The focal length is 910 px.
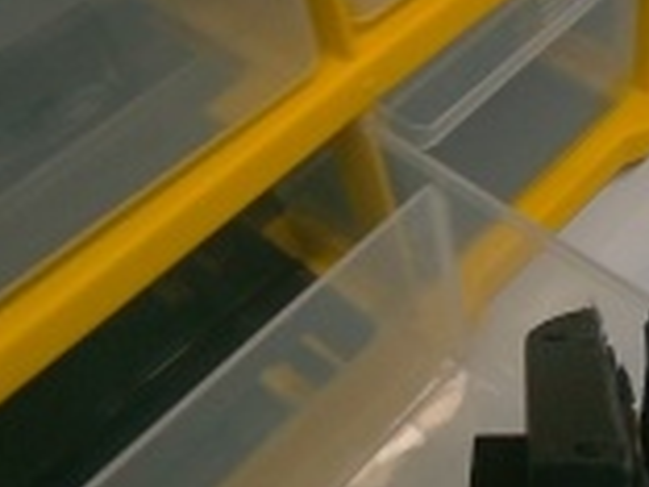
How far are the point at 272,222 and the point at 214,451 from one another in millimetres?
122

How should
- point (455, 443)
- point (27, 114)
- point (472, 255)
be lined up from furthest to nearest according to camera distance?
1. point (455, 443)
2. point (472, 255)
3. point (27, 114)

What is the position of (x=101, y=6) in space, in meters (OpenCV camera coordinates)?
(-0.035, -0.038, 0.165)

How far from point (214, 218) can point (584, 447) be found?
4.99 inches

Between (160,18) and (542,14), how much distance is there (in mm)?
105

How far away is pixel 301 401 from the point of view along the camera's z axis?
213 millimetres

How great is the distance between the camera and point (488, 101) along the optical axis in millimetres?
255

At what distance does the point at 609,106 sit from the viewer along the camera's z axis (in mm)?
306

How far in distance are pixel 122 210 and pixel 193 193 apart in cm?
1.3

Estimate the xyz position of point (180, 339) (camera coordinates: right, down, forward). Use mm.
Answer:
(-41, 29, 289)

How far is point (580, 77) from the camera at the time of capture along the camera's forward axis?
283 mm

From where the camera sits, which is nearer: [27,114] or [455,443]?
[27,114]

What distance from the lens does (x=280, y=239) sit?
30.5 cm

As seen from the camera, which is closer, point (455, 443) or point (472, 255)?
point (472, 255)

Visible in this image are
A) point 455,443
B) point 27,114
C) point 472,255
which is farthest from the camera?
point 455,443

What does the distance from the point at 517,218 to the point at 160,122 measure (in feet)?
0.23

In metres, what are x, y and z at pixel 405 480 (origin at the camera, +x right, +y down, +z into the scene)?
(0.024, 0.070, 0.266)

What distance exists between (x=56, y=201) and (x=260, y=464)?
7.6 centimetres

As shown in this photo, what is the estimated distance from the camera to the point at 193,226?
191mm

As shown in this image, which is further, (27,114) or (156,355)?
(156,355)

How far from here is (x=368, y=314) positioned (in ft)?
0.70

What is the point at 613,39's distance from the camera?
0.934 ft

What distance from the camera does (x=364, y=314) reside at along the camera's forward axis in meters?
0.21
